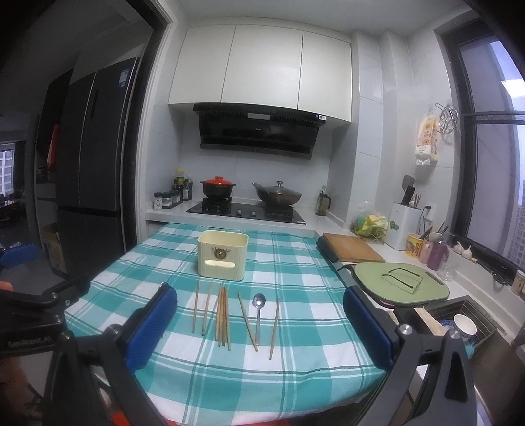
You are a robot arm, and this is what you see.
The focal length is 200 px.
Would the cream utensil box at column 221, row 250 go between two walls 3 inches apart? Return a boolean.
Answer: False
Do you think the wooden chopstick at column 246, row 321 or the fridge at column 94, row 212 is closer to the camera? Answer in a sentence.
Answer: The nearer one is the wooden chopstick.
